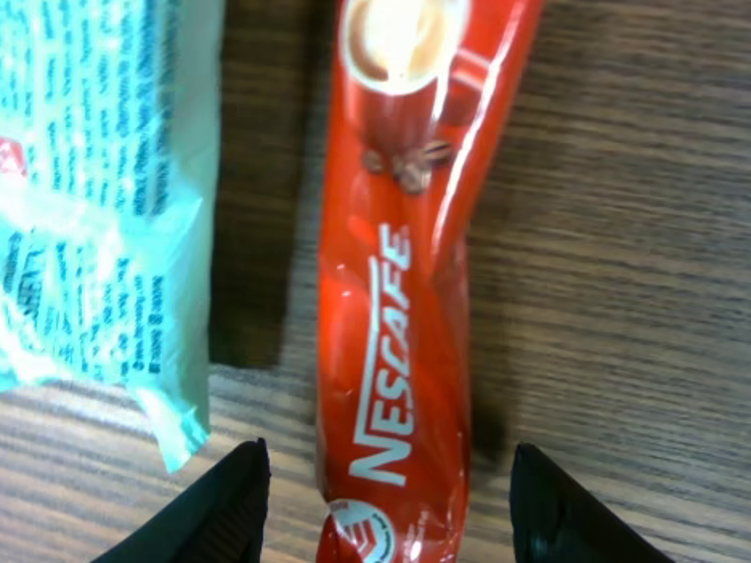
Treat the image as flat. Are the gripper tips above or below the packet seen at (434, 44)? below
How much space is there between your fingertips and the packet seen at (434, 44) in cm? 7.1 centimeters
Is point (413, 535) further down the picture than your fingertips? yes
